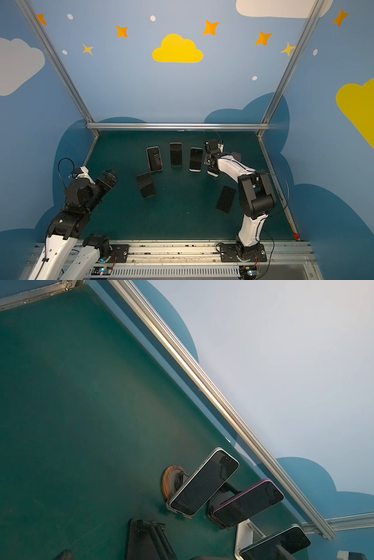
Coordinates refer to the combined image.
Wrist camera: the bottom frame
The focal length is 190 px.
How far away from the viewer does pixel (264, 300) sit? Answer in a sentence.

The depth of pixel (264, 300) is 43.7 centimetres.

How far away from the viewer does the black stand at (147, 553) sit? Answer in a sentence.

The depth of the black stand at (147, 553) is 29.5 centimetres.

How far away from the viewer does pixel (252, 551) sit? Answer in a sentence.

The depth of pixel (252, 551) is 43.1 centimetres.

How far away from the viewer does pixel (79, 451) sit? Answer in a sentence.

The depth of pixel (79, 451) is 29.0 centimetres.

